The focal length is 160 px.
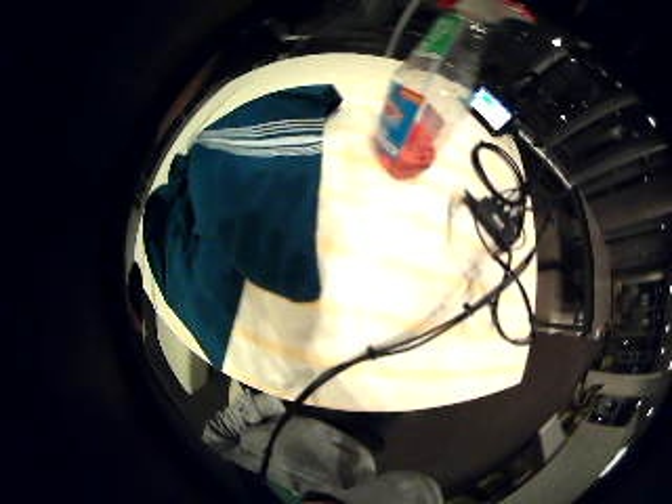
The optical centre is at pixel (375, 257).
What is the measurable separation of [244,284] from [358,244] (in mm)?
155

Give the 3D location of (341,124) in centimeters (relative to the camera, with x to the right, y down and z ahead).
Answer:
(-5.8, -22.2, 21.0)

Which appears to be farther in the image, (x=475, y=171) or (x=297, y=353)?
(x=475, y=171)

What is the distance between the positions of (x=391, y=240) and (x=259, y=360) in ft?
0.77

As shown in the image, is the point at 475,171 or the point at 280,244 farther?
the point at 475,171

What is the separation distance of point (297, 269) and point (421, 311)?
0.16m

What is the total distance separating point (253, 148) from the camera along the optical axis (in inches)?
6.44

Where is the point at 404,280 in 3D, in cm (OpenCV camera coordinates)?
(3.5, 2.8, 19.3)

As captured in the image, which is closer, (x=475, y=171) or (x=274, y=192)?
(x=274, y=192)

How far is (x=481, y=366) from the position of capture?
196 mm

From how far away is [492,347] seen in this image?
0.667ft

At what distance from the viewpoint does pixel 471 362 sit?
195mm

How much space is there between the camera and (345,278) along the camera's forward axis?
183 millimetres

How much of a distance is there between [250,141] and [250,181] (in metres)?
0.07

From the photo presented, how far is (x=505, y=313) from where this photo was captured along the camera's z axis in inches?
8.49

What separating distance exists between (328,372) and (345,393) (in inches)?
1.81

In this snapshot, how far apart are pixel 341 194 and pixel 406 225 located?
0.09 meters

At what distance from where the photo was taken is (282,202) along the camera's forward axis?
171 millimetres

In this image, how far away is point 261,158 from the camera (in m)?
0.17

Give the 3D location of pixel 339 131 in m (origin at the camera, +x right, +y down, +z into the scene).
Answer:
(-0.059, -0.204, 0.207)

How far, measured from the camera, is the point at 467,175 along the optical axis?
9.18 inches
